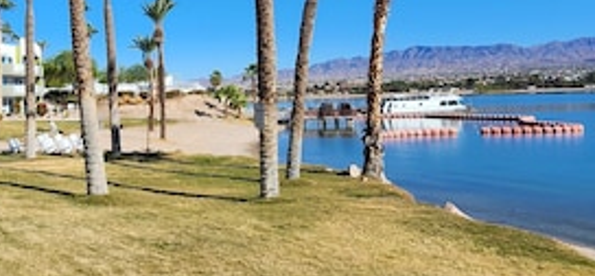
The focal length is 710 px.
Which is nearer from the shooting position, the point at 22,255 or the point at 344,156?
the point at 22,255

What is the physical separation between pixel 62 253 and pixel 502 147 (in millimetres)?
55899

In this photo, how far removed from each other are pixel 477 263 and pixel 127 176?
14446mm

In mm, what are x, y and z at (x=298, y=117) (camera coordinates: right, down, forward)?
(-32, -698, 23737)

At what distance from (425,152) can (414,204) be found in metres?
40.5

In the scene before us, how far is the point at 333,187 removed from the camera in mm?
22190

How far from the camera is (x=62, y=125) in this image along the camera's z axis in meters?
67.0

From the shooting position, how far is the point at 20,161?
2913cm

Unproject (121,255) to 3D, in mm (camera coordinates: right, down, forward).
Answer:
(-2800, 1859, 11208)

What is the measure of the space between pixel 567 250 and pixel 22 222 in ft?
33.6

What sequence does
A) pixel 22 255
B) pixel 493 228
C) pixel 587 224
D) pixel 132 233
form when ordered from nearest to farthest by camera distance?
1. pixel 22 255
2. pixel 132 233
3. pixel 493 228
4. pixel 587 224

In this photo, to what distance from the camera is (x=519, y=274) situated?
11.7 metres

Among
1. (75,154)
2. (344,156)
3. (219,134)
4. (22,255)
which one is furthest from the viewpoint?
(219,134)

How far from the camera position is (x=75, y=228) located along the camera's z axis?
43.3 ft

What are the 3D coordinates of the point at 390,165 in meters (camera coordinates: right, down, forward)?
(5.77, 1.68, 48.10)

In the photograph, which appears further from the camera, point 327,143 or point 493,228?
point 327,143

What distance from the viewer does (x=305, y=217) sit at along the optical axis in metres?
16.0

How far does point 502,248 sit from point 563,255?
38.5 inches

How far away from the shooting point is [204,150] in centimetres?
4824

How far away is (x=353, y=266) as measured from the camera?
37.6 ft

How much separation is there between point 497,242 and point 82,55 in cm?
1012

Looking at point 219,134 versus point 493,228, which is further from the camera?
point 219,134

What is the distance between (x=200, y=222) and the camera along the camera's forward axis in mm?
14781
